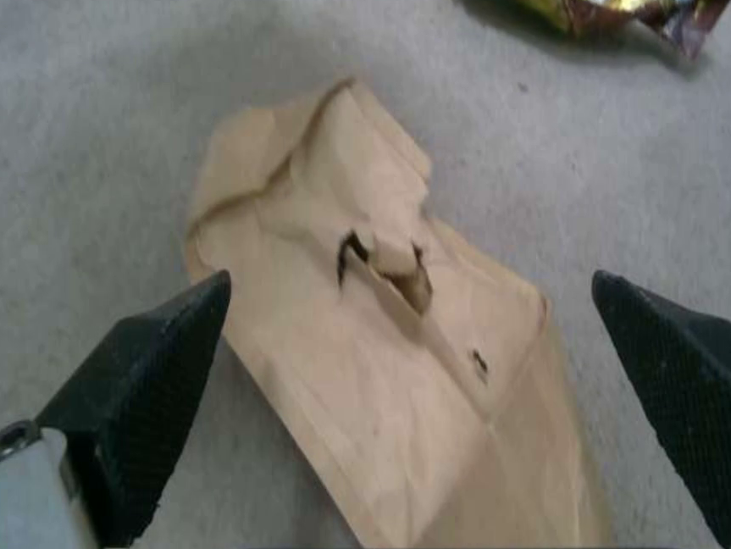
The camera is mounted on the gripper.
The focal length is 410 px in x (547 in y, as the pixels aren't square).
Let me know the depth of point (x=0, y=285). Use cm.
17.5 cm.

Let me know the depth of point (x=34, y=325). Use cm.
17.0 cm.

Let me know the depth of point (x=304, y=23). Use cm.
26.4 cm.

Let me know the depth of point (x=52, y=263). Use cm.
18.2 cm.

